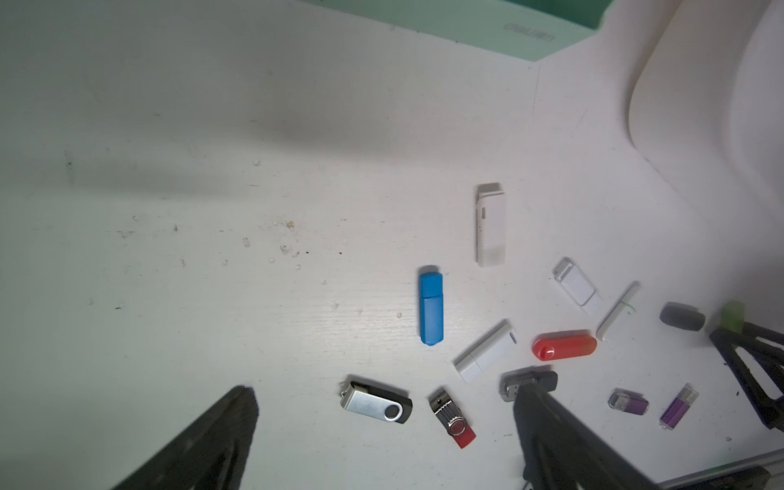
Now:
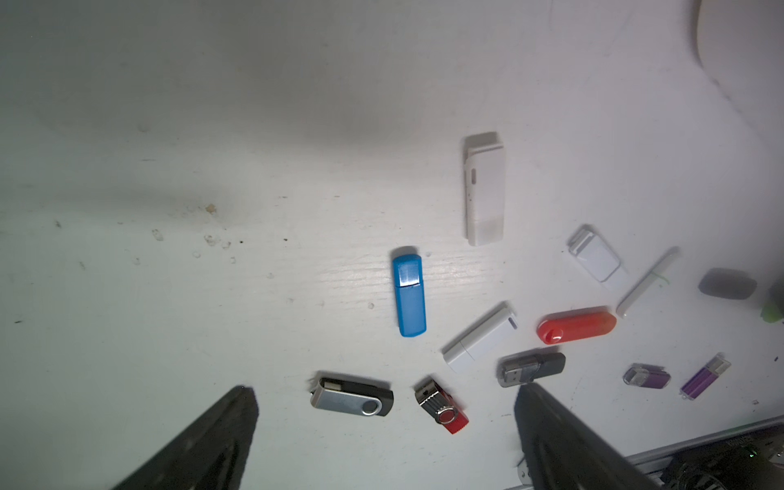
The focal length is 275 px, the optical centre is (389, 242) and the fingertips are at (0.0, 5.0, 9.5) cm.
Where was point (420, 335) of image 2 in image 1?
[437, 345]
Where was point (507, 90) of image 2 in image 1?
[506, 153]
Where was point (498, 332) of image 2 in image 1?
[501, 346]
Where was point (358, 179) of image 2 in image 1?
[399, 209]
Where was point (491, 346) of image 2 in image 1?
[496, 358]
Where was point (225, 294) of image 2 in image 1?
[286, 295]
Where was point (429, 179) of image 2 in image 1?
[449, 212]
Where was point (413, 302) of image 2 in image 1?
[434, 313]
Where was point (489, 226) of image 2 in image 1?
[494, 252]
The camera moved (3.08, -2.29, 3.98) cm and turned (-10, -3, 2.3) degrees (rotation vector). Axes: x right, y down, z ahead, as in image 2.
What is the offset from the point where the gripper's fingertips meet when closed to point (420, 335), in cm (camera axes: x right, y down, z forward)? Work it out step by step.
Same point in image 1: (437, 345)
Lens distortion: small
With the camera's turn undone = (437, 345) rotated by (10, 3, -2.3) degrees = (452, 292)
Parallax in y = 292 - 335 = -43 px
Pixels from centre = 292 - 242 = 50 px
Depth = (focal length · move down - pixels from centre · move ahead) / parallax = (275 · (-2.29) - 50 · 3.98) / (-43) = (-629.75 - 199) / (-43) = -828.75 / (-43) = 19.3 cm
Right of the camera ≈ 2.2 cm
Down from the camera ≈ 6.1 cm
From the fingertips = (right, down, depth) - fingertips = (2.2, 6.1, 19.3) - (0.0, 5.0, 9.5) = (2.2, 1.1, 9.8) cm
Would the fingertips close on that exact spot? no
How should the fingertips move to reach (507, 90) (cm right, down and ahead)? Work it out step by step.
Same point in image 1: (506, 153)
Lens distortion: small
With the camera's turn undone = (506, 153) rotated by (10, 3, -2.3) degrees = (529, 87)
Parallax in x = 529 - 507 = 22 px
Pixels from centre = 529 - 389 = 140 px
Depth = (focal length · move right - pixels from centre · move ahead) / parallax = (275 · 3.08 - 140 · 3.98) / 22 = (847 - 557.2) / 22 = 289.8 / 22 = 13.2 cm
Right of the camera ≈ 5.7 cm
Down from the camera ≈ -6.9 cm
From the fingertips = (right, down, depth) - fingertips = (5.7, -6.9, 13.2) - (0.0, 5.0, 9.5) = (5.7, -11.9, 3.7) cm
Would the fingertips close on that exact spot? no
